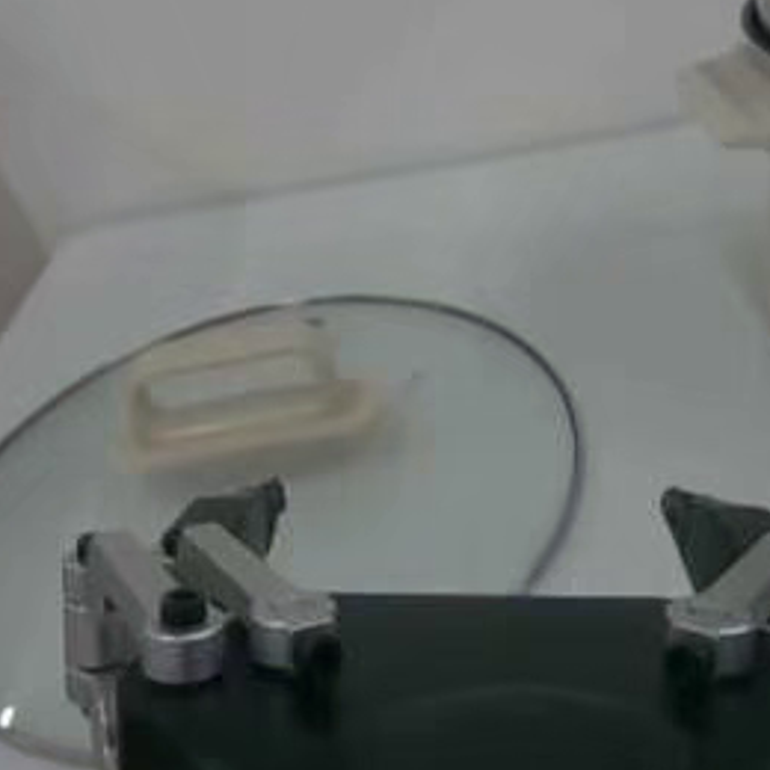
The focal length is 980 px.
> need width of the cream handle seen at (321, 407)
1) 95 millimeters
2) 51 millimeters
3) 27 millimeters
2
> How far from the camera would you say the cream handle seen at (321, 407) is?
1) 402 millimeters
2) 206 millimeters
1
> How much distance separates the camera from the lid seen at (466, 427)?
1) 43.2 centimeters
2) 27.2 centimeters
1
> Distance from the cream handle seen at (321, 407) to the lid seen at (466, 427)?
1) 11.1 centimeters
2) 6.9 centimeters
2
